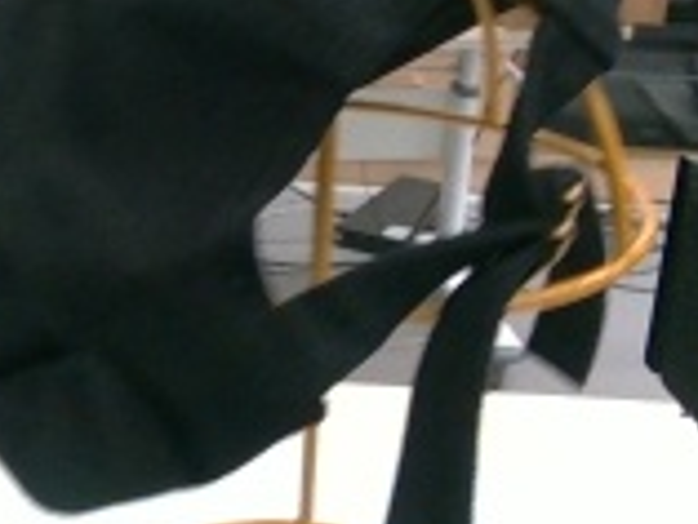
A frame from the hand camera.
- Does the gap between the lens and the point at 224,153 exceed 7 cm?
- Yes
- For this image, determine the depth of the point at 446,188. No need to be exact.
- That's 198 cm.
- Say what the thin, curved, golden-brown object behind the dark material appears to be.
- It appears to be a frame or stand made of thin golden-brown rods, with a rounded loop at the right.
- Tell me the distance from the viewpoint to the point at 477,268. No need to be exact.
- Looks like 18 cm.
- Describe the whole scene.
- Black cloth with long strips hangs across the view, with a golden-brown rod frame around and behind it. A bright white surface fills the bottom of the photo. In the blurry background there are a pale upright pole, a dark flat box-like object and some thin cables on a grey surface.
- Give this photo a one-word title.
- Fabric
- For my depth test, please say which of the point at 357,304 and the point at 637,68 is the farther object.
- The point at 637,68, by depth.
